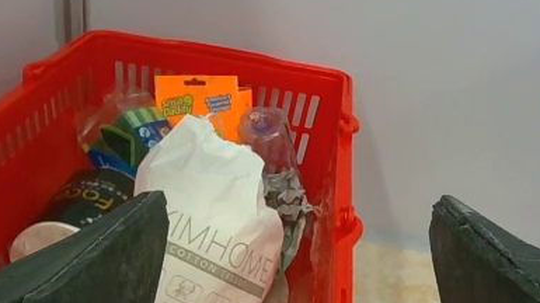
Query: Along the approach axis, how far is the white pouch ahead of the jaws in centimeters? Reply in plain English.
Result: That'd be 12cm.
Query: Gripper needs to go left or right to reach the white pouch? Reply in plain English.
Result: My answer: left.
